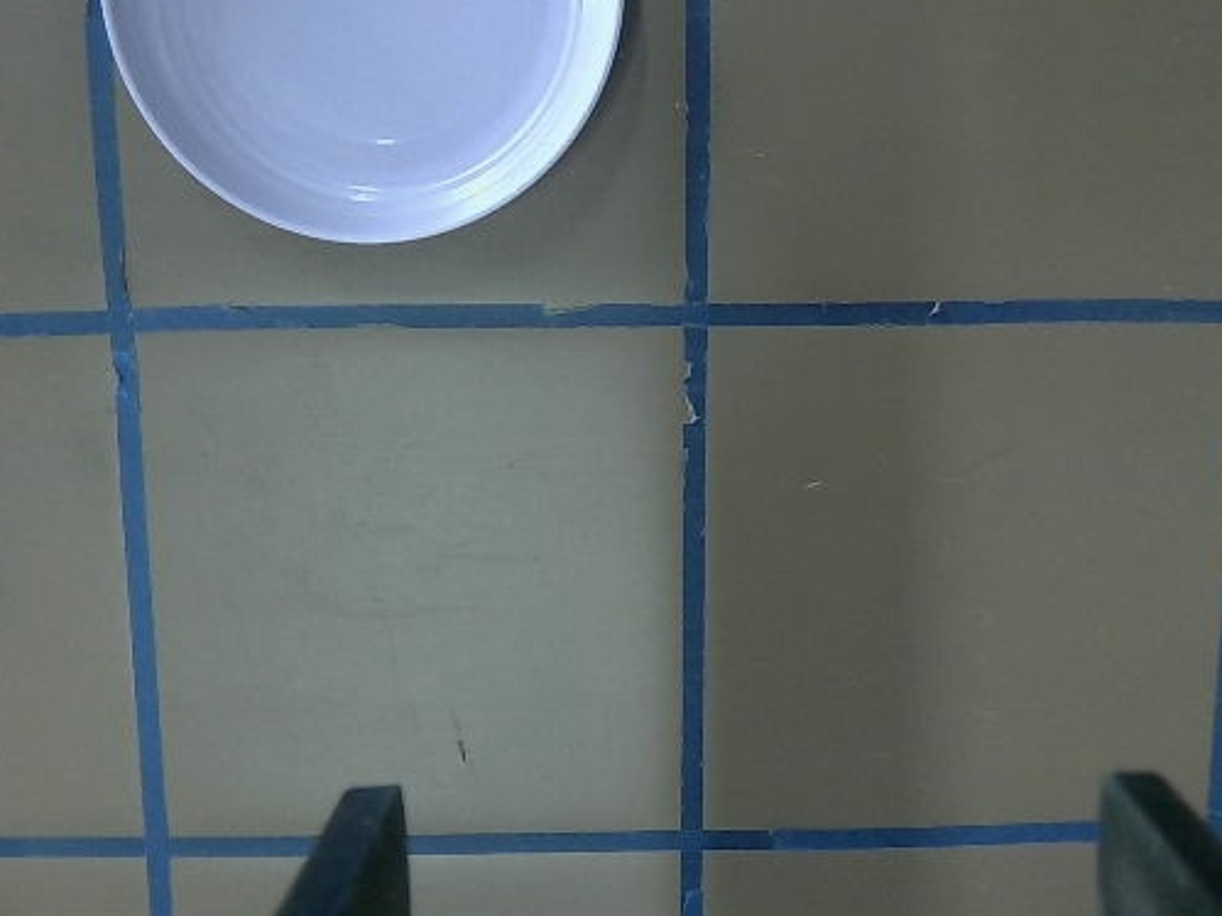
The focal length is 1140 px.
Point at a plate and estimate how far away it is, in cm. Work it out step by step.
Pixel: (366, 1)
Edges: (106, 24), (618, 24)
Size in pixels = 618 - 106 = 512 px
Physical size ~ 19.7 cm
Distance from the camera = focal length * physical size / size in pixels = 1140 * 19.7 / 512 = 43.9 cm
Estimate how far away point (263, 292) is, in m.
0.479
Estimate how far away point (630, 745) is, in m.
0.512
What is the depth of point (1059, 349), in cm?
48.7
